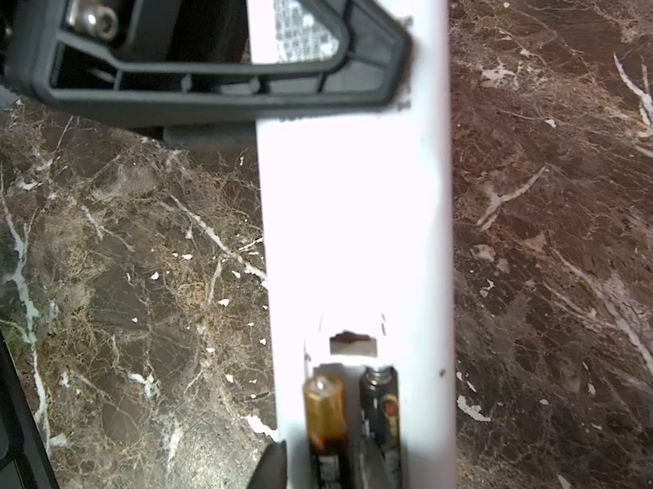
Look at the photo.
Up or down, going by the wrist camera, to point the end effector at the battery at (x=323, y=388)? Use a full sentence. In my own camera frame, to point at the battery at (x=323, y=388) I have to go up.
If we only count the gripper's forward direction, how far is the battery at (x=323, y=388) from the fingertips? Give it in inches. Use a full sentence. The fingertips would come level with the battery at (x=323, y=388) after a forward move of 0.2 inches.
What side-to-side motion aligns the claw with the battery at (x=323, y=388)? Give it in inches. Use a full sentence. The arm's lateral step to align the jaws with the battery at (x=323, y=388) is 0.1 inches to the right.
